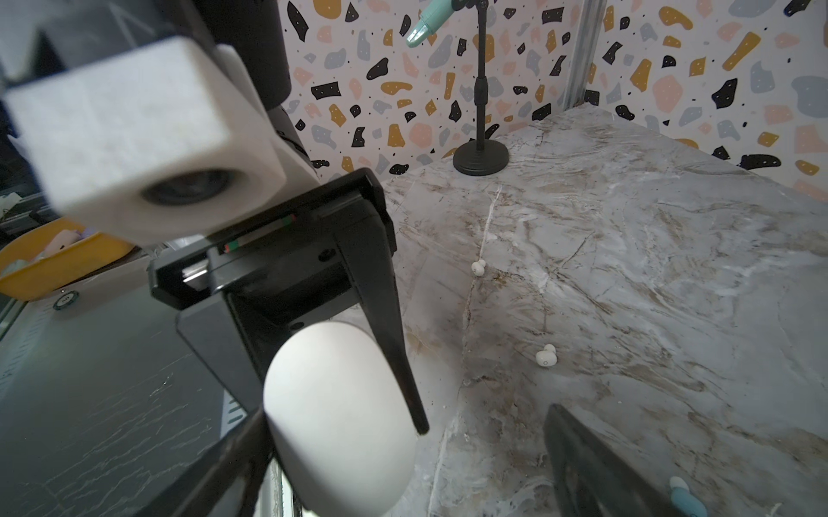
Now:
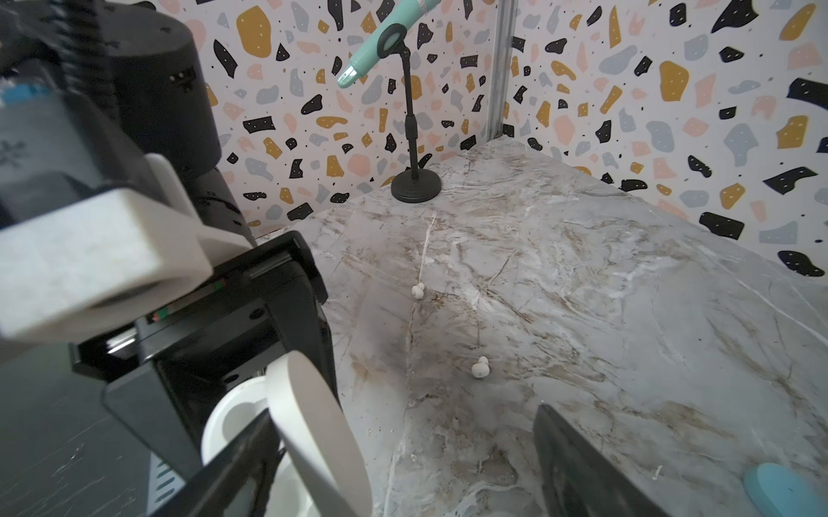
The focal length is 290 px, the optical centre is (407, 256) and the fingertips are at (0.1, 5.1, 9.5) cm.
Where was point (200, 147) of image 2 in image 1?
[272, 65]
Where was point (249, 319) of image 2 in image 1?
[318, 260]
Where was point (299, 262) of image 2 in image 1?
[371, 201]
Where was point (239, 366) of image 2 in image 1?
[304, 314]
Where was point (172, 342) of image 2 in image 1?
[241, 274]
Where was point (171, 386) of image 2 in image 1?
[240, 320]
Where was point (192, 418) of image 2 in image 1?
[260, 358]
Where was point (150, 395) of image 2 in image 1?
[221, 327]
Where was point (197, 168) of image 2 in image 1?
[268, 90]
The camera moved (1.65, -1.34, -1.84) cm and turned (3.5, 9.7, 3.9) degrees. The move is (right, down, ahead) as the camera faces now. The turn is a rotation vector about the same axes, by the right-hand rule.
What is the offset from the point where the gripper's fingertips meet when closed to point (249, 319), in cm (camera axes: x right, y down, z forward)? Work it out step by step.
Same point in image 1: (318, 260)
Lens distortion: small, but non-square pixels can throw off triangulation
Depth: about 13.7 cm
Right of the camera: about -7.5 cm
Down from the camera: about 2.7 cm
From the fingertips = (right, down, depth) - fingertips = (-7.5, 2.7, 13.7) - (0.1, 5.1, 9.5) = (-7.6, -2.4, 4.2) cm
If I closed now, would that point be between the fingertips? no
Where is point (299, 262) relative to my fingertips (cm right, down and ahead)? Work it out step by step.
Same point in image 1: (371, 201)
Lens distortion: small, but non-square pixels can throw off triangulation
Depth: about 15.5 cm
Right of the camera = (x - centre x) * depth / focal length = (299 - 407) * 15.5 / 290 = -5.8 cm
Down from the camera = (y - centre y) * depth / focal length = (262 - 256) * 15.5 / 290 = 0.3 cm
From the fingertips = (right, down, depth) - fingertips = (-5.8, 0.3, 15.5) - (0.1, 5.1, 9.5) = (-5.9, -4.8, 6.0) cm
If I closed now, would that point be between the fingertips? no
